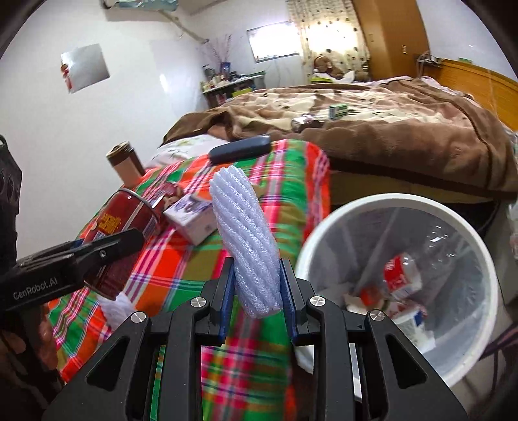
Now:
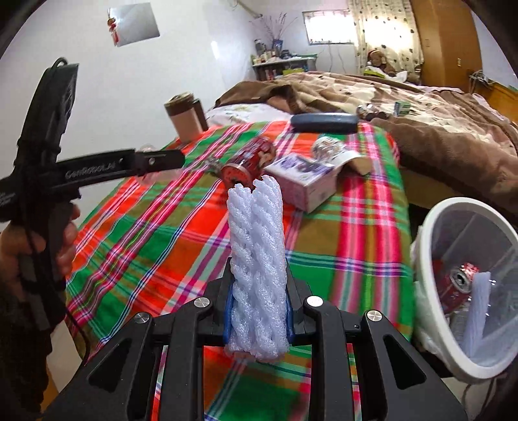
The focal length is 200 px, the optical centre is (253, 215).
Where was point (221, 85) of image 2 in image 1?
[173, 118]
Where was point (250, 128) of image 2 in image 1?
[179, 166]
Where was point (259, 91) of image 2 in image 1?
[200, 122]
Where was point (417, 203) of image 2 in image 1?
hidden
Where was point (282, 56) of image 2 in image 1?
[230, 79]
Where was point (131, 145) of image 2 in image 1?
[94, 190]
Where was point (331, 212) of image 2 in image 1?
[215, 242]
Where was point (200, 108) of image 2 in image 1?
[135, 155]
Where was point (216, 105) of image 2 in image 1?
[163, 142]
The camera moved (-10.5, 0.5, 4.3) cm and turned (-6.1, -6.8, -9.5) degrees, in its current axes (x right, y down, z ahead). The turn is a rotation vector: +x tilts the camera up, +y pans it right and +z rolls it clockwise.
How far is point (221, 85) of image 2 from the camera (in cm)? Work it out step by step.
Same point in image 1: (173, 118)
Lens distortion: too large to triangulate
Depth by eye ≈ 164.7 cm
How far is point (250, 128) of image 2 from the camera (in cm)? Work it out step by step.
Same point in image 1: (179, 166)
Lens distortion: too large to triangulate
Depth by eye ≈ 46.2 cm
